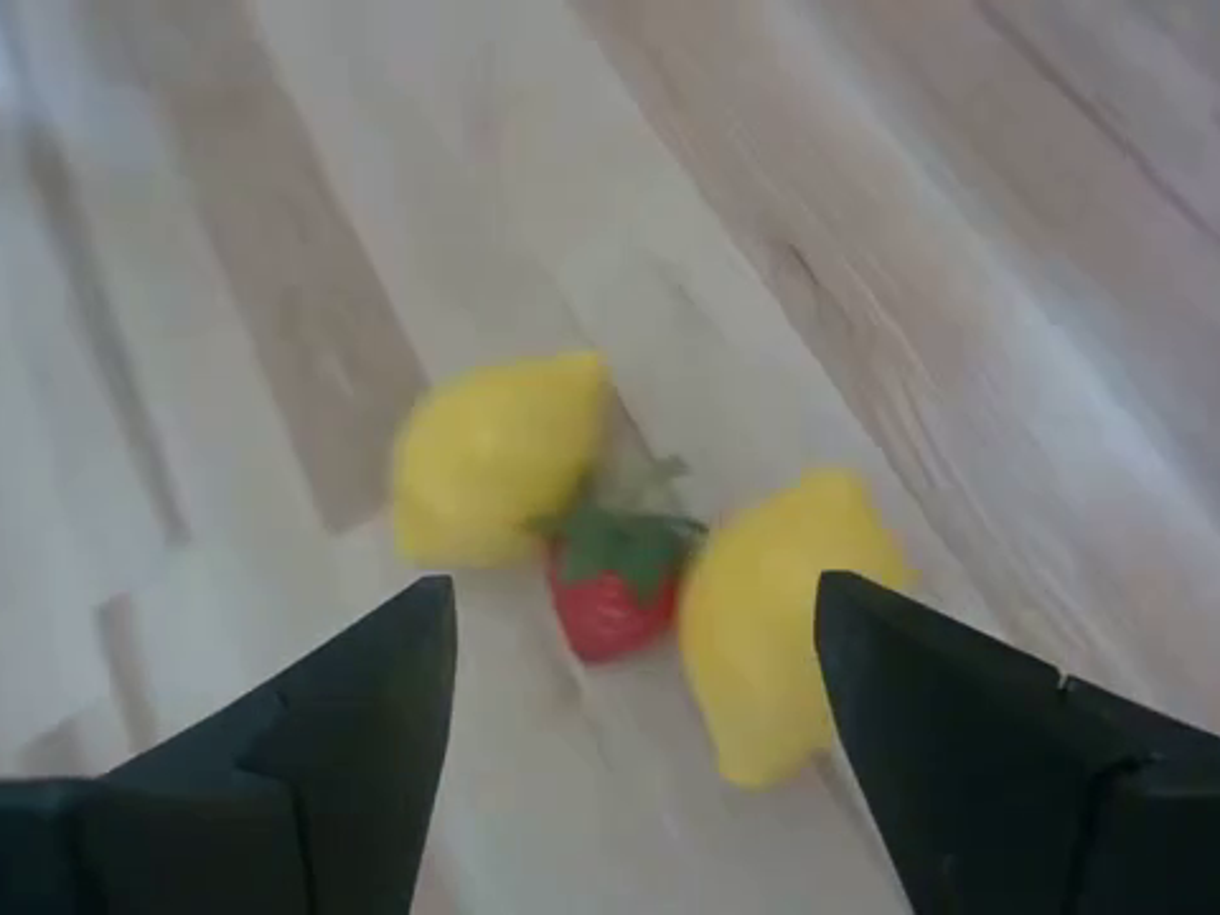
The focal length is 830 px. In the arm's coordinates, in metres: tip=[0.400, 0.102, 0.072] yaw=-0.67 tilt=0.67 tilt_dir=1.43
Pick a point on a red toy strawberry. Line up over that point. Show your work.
Red toy strawberry: at (616, 550)
Going straight down, the gripper lands at: (715, 614)
Offset right in the picture ≈ -0.022 m
Offset up in the picture ≈ 0.013 m
Picture right, in the arm's axes = (cos(yaw), sin(yaw)) = (cos(-0.67), sin(-0.67)) = (0.784, -0.621)
Picture up, in the arm's axes = (-sin(yaw), cos(yaw)) = (0.621, 0.784)
Move = offset right × picture right + offset up × picture up = -0.022 × (0.784, -0.621) + 0.013 × (0.621, 0.784) = (-0.009, 0.024) m
Goal = tip + move = (0.400, 0.102) + (-0.009, 0.024) = (0.391, 0.126) m
Distance to move = √((-0.009)² + 0.024²) = 0.026 m
Lined up before moving (within 0.02 m)? 0.026 ≥ 0.02, so no
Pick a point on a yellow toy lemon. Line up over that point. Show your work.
Yellow toy lemon: at (814, 532)
Going straight down, the gripper lands at: (715, 614)
Offset right in the picture ≈ 0.018 m
Offset up in the picture ≈ 0.014 m
Picture right, in the arm's axes = (cos(yaw), sin(yaw)) = (cos(-0.67), sin(-0.67)) = (0.784, -0.621)
Picture up, in the arm's axes = (-sin(yaw), cos(yaw)) = (0.621, 0.784)
Move = offset right × picture right + offset up × picture up = 0.018 × (0.784, -0.621) + 0.014 × (0.621, 0.784) = (0.023, 0.000) m
Goal = tip + move = (0.400, 0.102) + (0.023, 0.000) = (0.423, 0.102) m
Distance to move = √(0.023² + 0.000²) = 0.023 m
Lined up before moving (within 0.02 m)? 0.023 ≥ 0.02, so no
